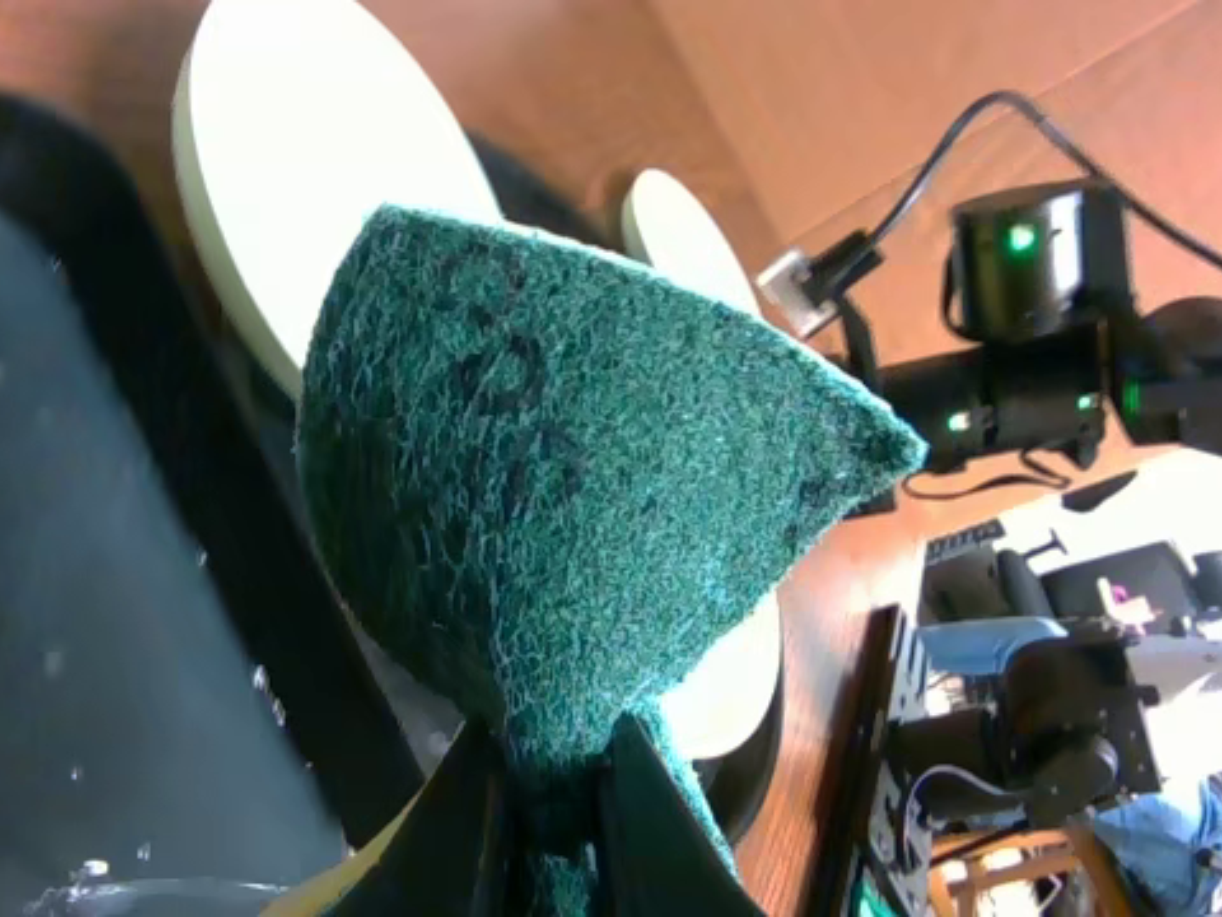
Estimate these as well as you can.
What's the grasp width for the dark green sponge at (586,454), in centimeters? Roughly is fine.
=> 6 centimeters
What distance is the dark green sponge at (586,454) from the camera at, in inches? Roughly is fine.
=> 3 inches
